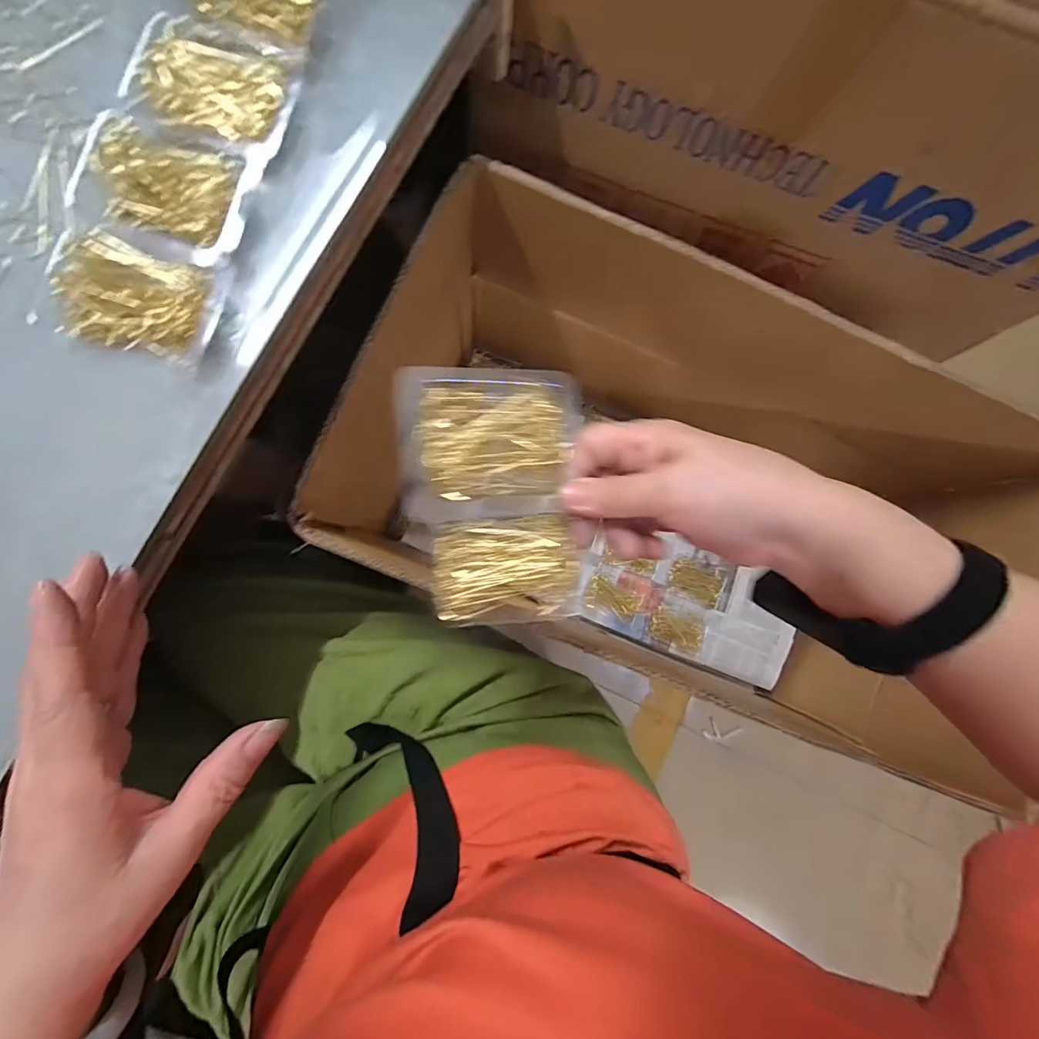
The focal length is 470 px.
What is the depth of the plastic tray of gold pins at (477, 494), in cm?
24.1
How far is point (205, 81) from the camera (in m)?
0.255
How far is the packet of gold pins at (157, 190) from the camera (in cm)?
25.7
